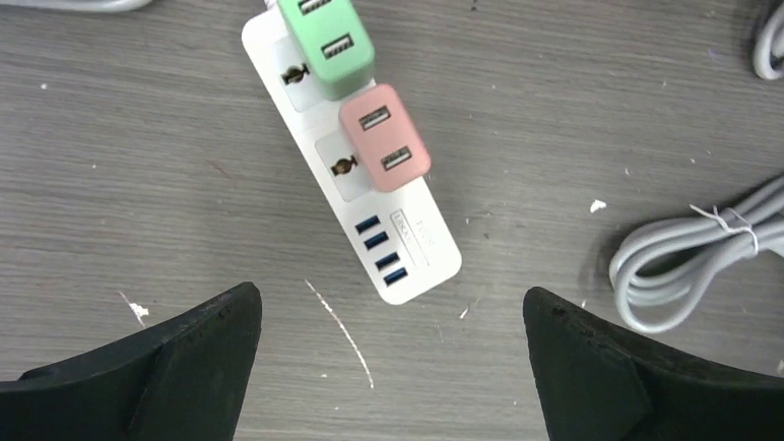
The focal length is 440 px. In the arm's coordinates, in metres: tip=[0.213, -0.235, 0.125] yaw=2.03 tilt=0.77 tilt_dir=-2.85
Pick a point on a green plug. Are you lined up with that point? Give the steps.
Green plug: at (324, 24)
Where the gripper would land if it went straight down: (368, 263)
Offset right in the image ≈ -0.020 m
Offset up in the image ≈ 0.099 m
Image right, in the arm's axes = (cos(yaw), sin(yaw)) = (cos(2.03), sin(2.03)) = (-0.443, 0.896)
Image up, in the arm's axes = (-sin(yaw), cos(yaw)) = (-0.896, -0.443)
Move = offset right × image right + offset up × image up = -0.020 × (-0.443, 0.896) + 0.099 × (-0.896, -0.443) = (-0.080, -0.062) m
Target = tip + move = (0.213, -0.235) + (-0.080, -0.062) = (0.133, -0.297) m
Distance to move = √((-0.080)² + (-0.062)²) = 0.101 m
Lined up (within 0.02 m)? 0.101 ≥ 0.02, so no
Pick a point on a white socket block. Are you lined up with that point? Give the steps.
White socket block: at (405, 210)
Where the gripper would land if it went straight down: (368, 263)
Offset right in the image ≈ 0.019 m
Offset up in the image ≈ 0.027 m
Image right, in the arm's axes = (cos(yaw), sin(yaw)) = (cos(2.03), sin(2.03)) = (-0.443, 0.896)
Image up, in the arm's axes = (-sin(yaw), cos(yaw)) = (-0.896, -0.443)
Move = offset right × image right + offset up × image up = 0.019 × (-0.443, 0.896) + 0.027 × (-0.896, -0.443) = (-0.033, 0.005) m
Target = tip + move = (0.213, -0.235) + (-0.033, 0.005) = (0.180, -0.230) m
Distance to move = √((-0.033)² + 0.005²) = 0.033 m
Lined up (within 0.02 m)? 0.033 ≥ 0.02, so no
